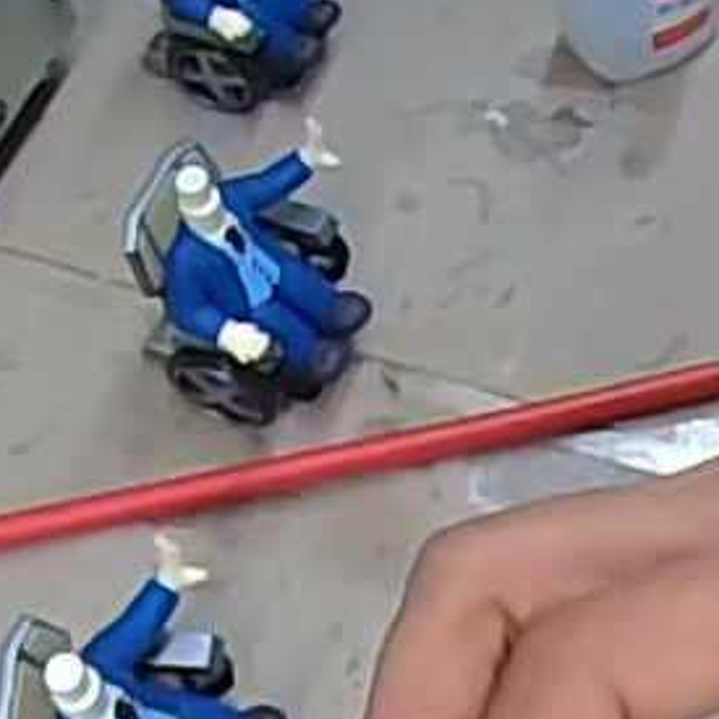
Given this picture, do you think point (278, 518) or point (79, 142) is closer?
point (278, 518)

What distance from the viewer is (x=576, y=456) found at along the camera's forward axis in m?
0.385

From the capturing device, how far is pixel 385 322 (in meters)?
0.405

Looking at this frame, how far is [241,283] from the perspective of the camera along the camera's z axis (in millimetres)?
366

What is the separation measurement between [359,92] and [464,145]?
0.032 m

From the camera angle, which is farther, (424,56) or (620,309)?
(424,56)

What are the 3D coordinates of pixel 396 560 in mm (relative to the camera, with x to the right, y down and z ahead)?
(8, 44, 374)

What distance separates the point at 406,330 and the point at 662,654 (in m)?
0.199

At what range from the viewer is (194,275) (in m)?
0.360

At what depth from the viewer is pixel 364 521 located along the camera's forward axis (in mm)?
379

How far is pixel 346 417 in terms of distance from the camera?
393 mm

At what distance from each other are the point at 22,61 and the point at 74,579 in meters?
0.135

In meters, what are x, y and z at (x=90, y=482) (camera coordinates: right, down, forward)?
(-0.063, 0.028, 0.386)

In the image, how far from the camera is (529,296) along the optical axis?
407mm

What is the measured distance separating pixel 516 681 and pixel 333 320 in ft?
0.597

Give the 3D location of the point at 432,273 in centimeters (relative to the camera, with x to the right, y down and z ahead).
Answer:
(1.8, -2.2, 41.3)

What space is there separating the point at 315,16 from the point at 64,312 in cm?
10.4

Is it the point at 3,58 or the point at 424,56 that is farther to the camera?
the point at 424,56

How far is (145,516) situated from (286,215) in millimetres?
75

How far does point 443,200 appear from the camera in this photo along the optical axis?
42.6cm

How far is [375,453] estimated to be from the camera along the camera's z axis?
381mm
